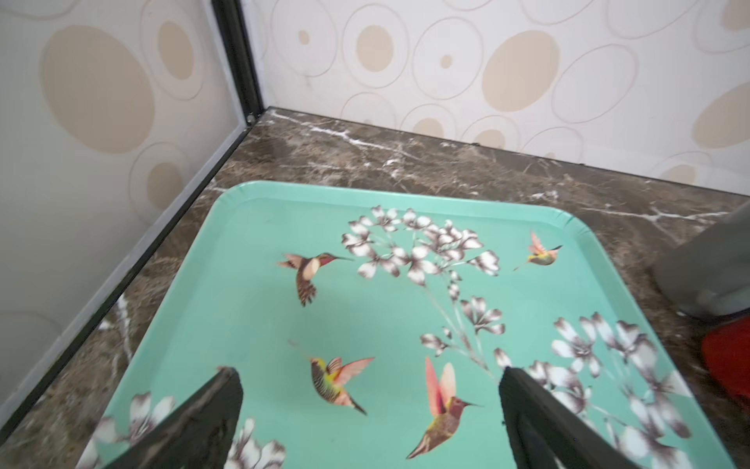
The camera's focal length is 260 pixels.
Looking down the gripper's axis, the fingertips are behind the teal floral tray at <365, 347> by 10.2 centimetres.
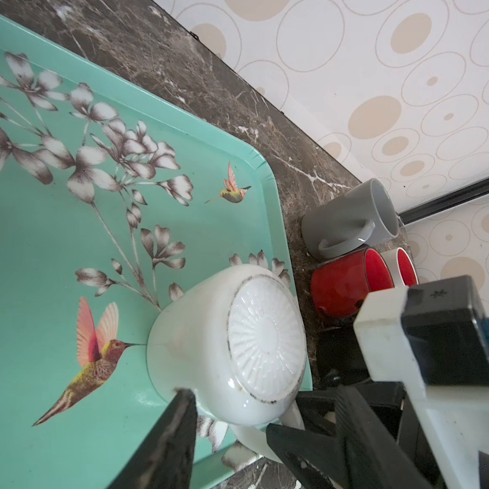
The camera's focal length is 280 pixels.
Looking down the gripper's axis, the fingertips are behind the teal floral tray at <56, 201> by 12.7 centimetres.
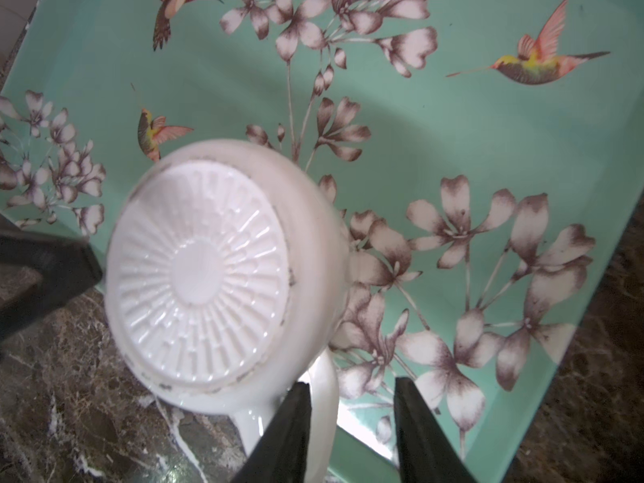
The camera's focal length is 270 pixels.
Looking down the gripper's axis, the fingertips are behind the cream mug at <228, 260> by 1.4 centimetres.
